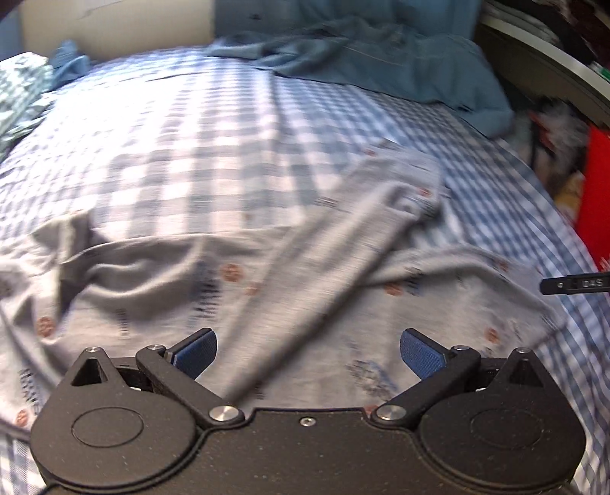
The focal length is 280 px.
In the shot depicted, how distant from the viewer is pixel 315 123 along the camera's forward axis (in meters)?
0.43

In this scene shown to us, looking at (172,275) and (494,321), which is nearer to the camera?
(172,275)

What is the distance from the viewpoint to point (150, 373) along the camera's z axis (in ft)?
0.25

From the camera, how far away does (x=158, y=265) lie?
217 millimetres

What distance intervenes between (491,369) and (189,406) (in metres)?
0.10

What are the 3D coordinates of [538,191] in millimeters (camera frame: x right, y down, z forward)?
(492, -151, 446)

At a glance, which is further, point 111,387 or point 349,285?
point 349,285

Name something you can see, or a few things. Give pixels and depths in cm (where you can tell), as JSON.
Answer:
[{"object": "patterned cloth", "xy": [19, 88]}, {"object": "teal garment", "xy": [381, 57], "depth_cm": 68.0}, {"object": "blue-and-white checked bed sheet", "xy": [171, 126], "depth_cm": 37.9}]

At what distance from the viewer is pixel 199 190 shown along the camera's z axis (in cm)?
30.0

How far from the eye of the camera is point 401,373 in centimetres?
21.6

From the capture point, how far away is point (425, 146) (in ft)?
1.53

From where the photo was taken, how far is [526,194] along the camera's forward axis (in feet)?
1.49

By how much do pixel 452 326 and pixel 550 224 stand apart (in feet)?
1.31

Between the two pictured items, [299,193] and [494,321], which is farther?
[299,193]

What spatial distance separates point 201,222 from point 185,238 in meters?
0.05

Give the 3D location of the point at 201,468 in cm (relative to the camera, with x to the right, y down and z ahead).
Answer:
(-2.1, 4.0, 4.1)

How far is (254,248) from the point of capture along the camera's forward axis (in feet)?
0.82

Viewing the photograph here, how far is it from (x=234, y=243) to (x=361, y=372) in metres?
0.15
